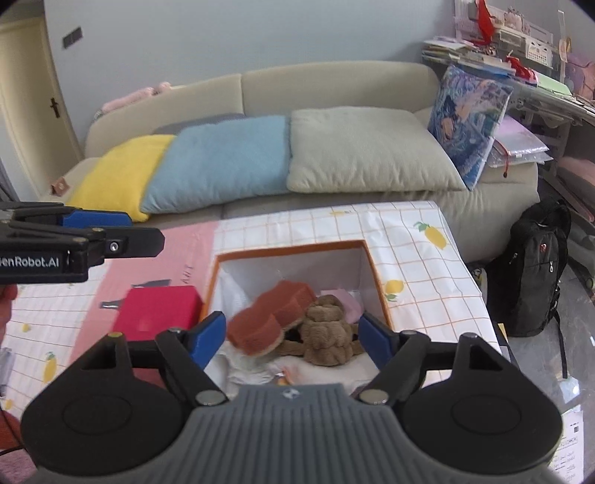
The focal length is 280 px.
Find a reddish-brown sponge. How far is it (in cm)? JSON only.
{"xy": [272, 317], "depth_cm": 32.0}
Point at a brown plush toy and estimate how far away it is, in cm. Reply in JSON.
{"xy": [327, 331], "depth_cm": 29.8}
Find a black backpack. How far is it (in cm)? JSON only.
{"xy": [532, 268], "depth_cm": 58.0}
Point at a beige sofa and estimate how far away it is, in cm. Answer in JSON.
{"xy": [335, 89], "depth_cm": 110.5}
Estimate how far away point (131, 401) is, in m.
0.05
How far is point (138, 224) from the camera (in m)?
0.71
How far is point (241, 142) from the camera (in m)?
0.72
